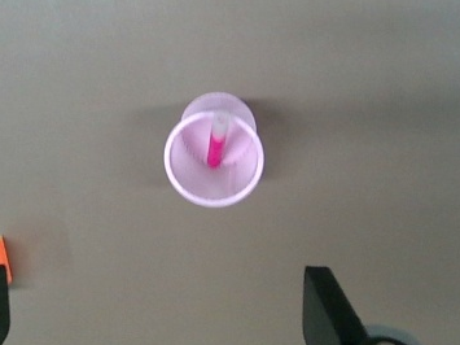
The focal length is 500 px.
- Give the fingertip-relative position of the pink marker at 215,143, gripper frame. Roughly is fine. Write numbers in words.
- thirty-six millimetres right, one millimetre up and three hundred ten millimetres forward
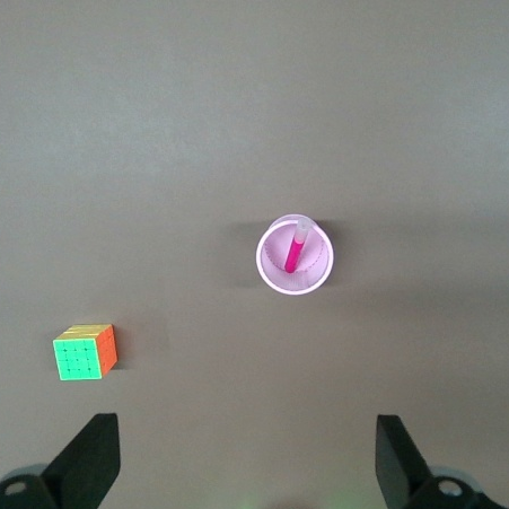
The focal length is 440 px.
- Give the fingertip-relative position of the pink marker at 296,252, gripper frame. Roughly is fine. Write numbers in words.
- thirty-six millimetres right, fifty-seven millimetres up and three hundred ninety-two millimetres forward
